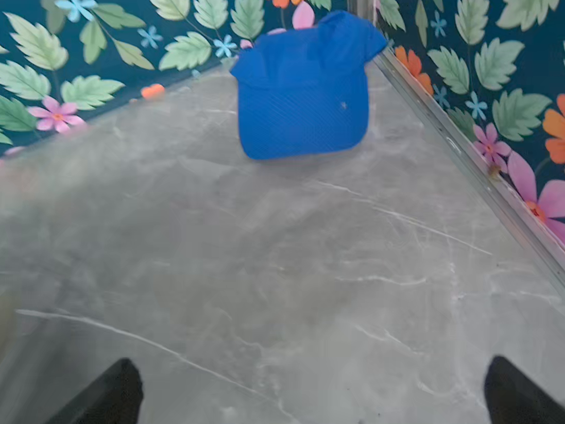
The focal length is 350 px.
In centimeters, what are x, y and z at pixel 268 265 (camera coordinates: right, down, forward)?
(-1.2, 4.8, 35.3)

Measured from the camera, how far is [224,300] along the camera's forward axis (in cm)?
34.7

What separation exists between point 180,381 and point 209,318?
0.053 m

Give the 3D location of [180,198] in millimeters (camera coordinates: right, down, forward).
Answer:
(-115, -17, 410)

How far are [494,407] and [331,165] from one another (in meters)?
0.315

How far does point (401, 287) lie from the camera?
318mm

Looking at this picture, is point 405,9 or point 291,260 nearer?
point 291,260

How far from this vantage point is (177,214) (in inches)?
15.80

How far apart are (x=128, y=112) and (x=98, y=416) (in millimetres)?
480

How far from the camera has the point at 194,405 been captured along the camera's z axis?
0.314 metres

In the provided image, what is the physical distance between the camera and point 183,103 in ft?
1.572

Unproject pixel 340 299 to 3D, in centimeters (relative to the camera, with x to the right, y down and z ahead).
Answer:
(5.5, 7.4, 32.4)

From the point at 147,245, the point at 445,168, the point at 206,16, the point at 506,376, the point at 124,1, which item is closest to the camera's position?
the point at 506,376

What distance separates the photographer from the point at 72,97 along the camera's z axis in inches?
19.41

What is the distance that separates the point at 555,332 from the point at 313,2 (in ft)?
1.575

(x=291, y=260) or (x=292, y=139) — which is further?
(x=292, y=139)

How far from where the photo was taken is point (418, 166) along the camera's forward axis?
0.366 meters

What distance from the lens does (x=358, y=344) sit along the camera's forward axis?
305mm

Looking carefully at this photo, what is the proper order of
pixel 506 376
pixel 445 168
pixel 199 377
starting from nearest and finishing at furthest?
1. pixel 506 376
2. pixel 199 377
3. pixel 445 168

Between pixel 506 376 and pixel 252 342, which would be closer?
pixel 506 376

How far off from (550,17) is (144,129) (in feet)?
1.501

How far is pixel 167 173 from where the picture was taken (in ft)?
1.412

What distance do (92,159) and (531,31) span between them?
508 millimetres
